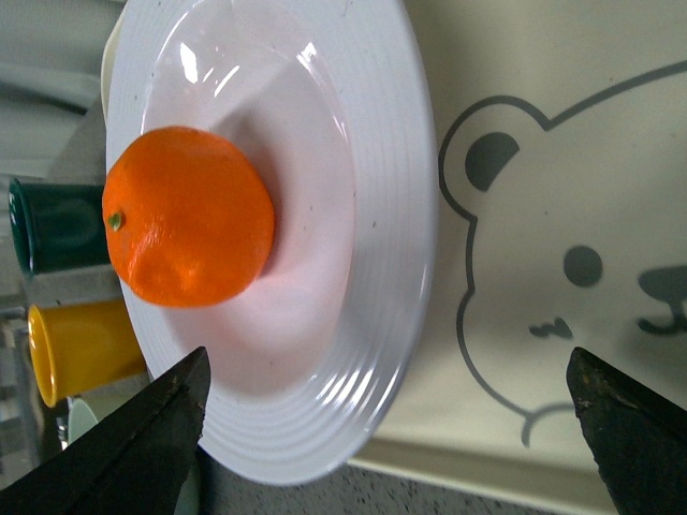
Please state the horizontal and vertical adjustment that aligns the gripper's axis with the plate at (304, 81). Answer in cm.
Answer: Go 2.3 cm to the left and 4.9 cm up.
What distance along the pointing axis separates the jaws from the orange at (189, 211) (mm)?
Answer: Looks like 64 mm.
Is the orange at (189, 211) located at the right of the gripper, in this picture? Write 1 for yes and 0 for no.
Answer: 0
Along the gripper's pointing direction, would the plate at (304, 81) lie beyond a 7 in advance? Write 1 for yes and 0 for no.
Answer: 0
